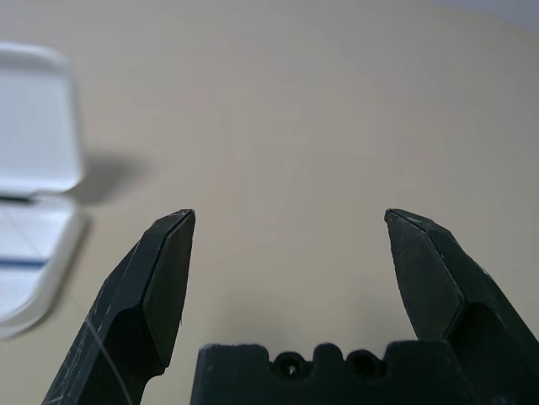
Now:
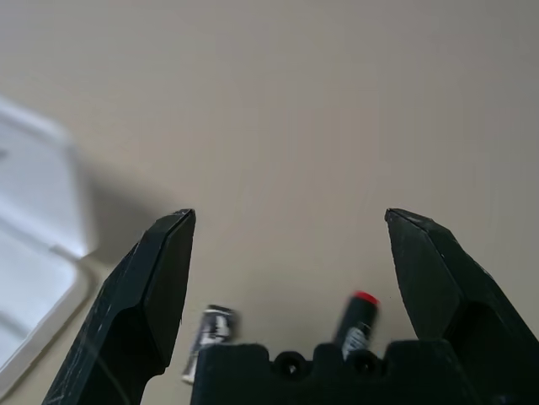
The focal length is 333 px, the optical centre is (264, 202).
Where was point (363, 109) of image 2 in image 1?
[281, 160]
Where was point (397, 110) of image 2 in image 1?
[316, 161]
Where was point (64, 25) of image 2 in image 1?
out of view
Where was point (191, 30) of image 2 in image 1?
[98, 77]
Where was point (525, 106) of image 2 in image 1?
[436, 158]
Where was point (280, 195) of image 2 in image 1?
hidden
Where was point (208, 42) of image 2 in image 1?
[116, 89]
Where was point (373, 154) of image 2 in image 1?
[292, 207]
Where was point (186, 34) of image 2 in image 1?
[92, 80]
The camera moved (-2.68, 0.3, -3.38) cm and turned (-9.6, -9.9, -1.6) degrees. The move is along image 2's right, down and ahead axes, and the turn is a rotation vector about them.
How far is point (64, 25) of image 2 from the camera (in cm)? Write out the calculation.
In image 1: out of view, so can't triangulate
Depth ≈ 38.2 cm
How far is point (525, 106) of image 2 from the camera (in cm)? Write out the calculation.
In image 1: (436, 158)
Lens distortion: small
Without the rotation = (436, 158) rotated by (9.6, 9.9, 1.6) degrees = (528, 97)
Parallax in y = 97 - 106 = -9 px, too small to triangulate
Depth ≈ 31.2 cm
